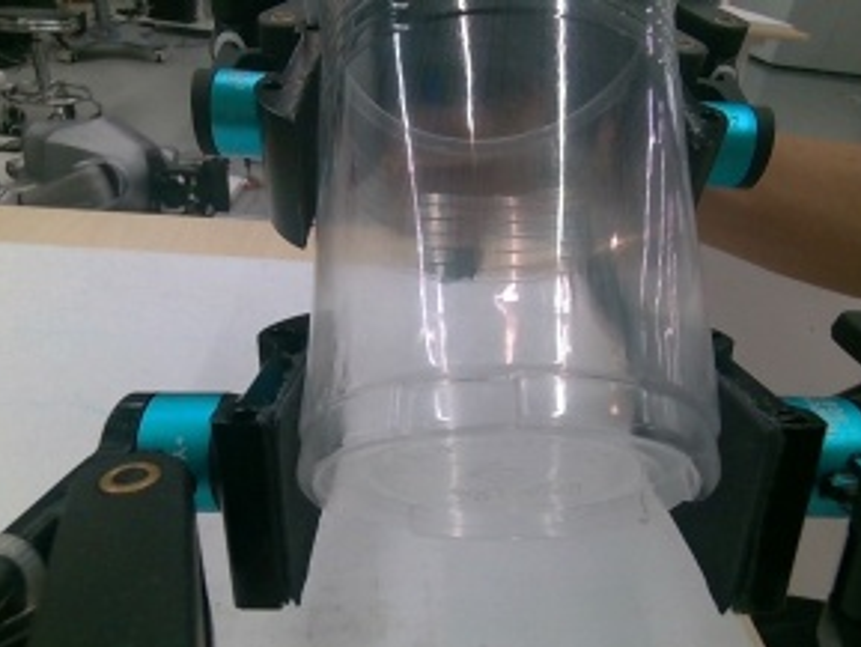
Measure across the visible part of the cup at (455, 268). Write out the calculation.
Actual size ≈ 5.0 cm
Endpoints: (320, 268), (695, 268)
Size in pixels = 695 - 320 = 375 px
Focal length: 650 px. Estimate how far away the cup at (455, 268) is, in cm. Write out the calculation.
Distance = focal length * actual size / size in pixels = 650 * 5.0 / 375 = 8.7 cm
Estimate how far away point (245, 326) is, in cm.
44.4
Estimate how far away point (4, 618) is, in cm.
6.5
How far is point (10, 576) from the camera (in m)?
0.067
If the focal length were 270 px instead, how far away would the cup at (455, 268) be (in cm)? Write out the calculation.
Distance = focal length * actual size / size in pixels = 270 * 5.0 / 375 = 3.6 cm
